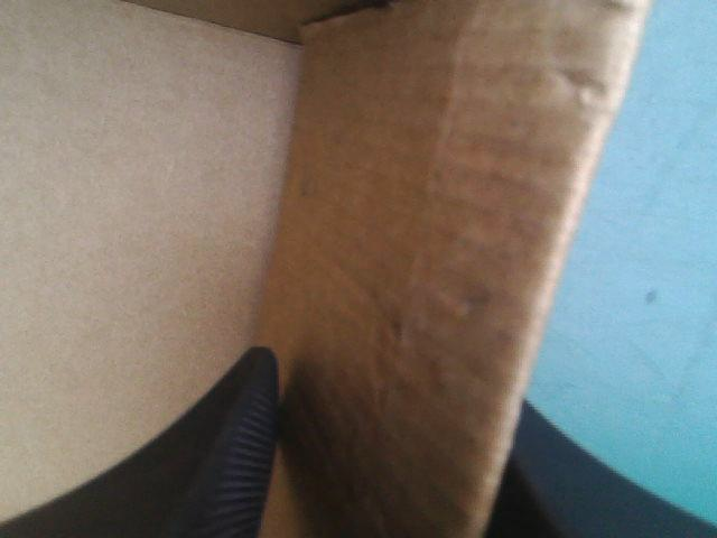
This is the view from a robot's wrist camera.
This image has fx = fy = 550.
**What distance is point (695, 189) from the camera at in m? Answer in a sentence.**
From where the picture was taken, point (695, 189) is about 0.168 m away.

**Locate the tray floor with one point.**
(136, 224)

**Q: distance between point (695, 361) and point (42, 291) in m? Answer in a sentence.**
The vector from point (695, 361) to point (42, 291) has a length of 0.203 m.

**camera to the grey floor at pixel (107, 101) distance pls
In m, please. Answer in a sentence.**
I don't see a grey floor.

